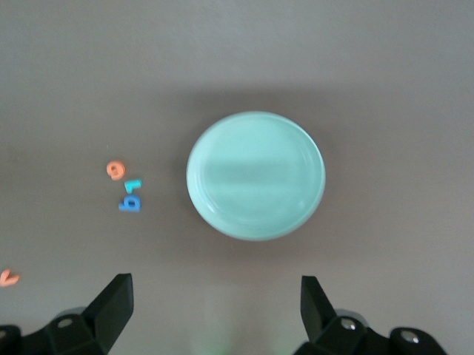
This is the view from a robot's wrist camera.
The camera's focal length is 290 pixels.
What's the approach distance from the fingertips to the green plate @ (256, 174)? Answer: Roughly 27.6 centimeters.
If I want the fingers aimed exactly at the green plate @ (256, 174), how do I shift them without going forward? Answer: Right 4.0 centimeters, up 3.4 centimeters.
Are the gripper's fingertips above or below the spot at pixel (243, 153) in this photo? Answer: Below.
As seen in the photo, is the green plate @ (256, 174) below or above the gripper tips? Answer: Above.
